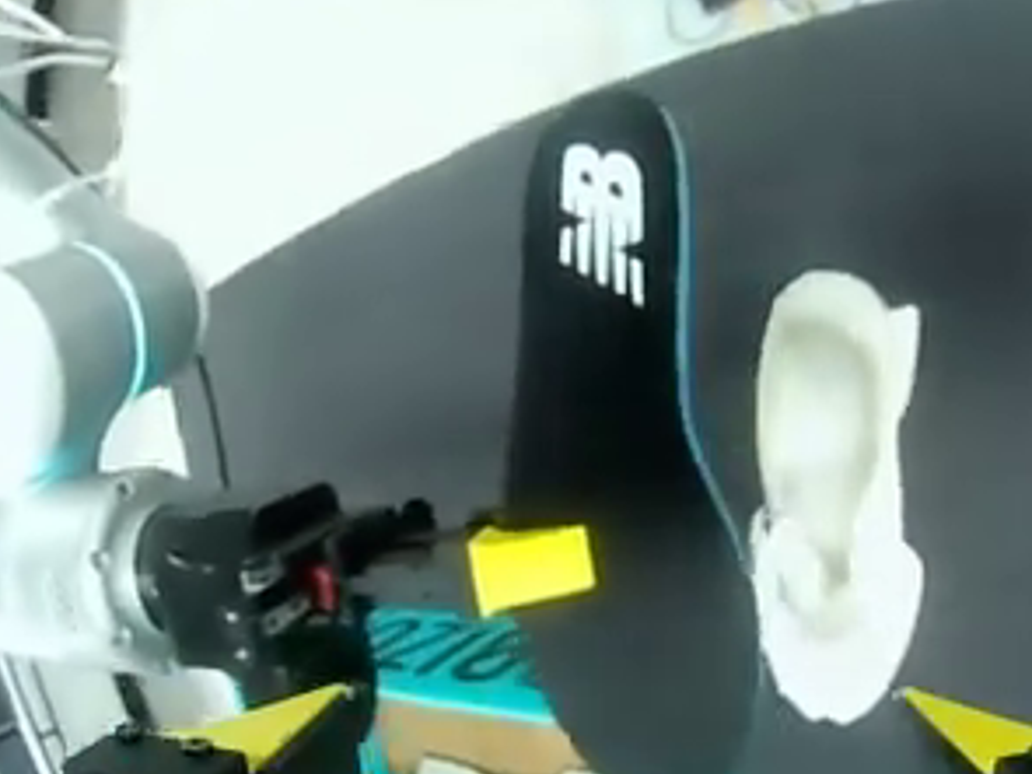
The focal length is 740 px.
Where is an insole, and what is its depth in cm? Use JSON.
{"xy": [645, 667], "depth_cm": 25.3}
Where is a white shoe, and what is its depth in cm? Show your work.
Pixel: (830, 562)
Endpoints: (763, 498), (900, 496)
Size in pixels = √((900 - 763)² + (498 - 496)²) = 137 px
True size ≈ 7.7 cm
Depth = focal length · true size / size in pixels = 740 · 7.7 / 137 = 41.6 cm
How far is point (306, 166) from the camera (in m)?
1.657
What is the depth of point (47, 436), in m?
0.261
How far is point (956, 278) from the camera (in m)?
0.429
